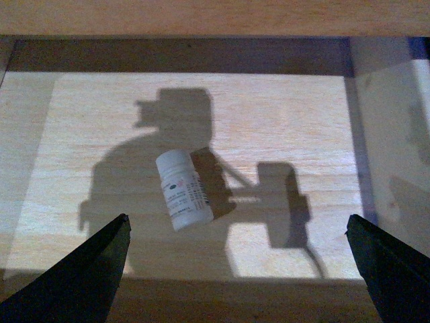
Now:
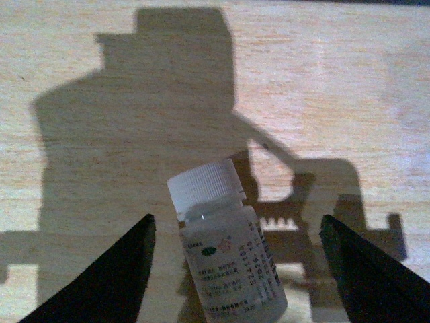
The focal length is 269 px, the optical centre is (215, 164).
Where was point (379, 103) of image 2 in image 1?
[270, 122]
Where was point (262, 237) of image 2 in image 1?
[200, 183]
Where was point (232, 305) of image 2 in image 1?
[182, 210]
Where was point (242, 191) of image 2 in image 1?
[191, 162]
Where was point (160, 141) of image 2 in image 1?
[154, 145]
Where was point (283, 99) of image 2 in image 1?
[219, 122]
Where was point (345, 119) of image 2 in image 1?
[251, 131]
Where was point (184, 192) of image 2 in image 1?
[163, 162]
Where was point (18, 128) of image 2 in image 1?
[79, 141]
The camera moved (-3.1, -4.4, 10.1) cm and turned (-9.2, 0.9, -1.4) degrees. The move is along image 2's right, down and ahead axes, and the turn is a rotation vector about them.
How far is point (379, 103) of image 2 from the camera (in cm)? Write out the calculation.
Same point in image 1: (270, 122)
Lens distortion: small
With the camera's turn undone = (270, 122) rotated by (9.2, -0.9, 1.4) degrees = (269, 78)
Parallax in x = 269 − 379 = -110 px
Pixels from centre = 269 − 215 = 54 px
Depth = (focal length × move right − pixels from centre × move ahead) ÷ parallax = (269 × (-3.1) − 54 × 10.1) ÷ (-110) = (-833.9 − 545.4) ÷ (-110) = -1379.3 ÷ (-110) = 12.5 cm
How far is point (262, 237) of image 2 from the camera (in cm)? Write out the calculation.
Same point in image 1: (200, 183)
Lens distortion: small
With the camera's turn undone = (200, 183) rotated by (9.2, -0.9, 1.4) degrees = (196, 139)
Parallax in y = 139 − 237 = -98 px
Pixels from centre = 139 − 164 = -25 px
Depth = (focal length × move down − pixels from centre × move ahead) ÷ parallax = (269 × (-4.4) − (-25) × 10.1) ÷ (-98) = (-1183.6 − (-252.5)) ÷ (-98) = -931.1 ÷ (-98) = 9.5 cm
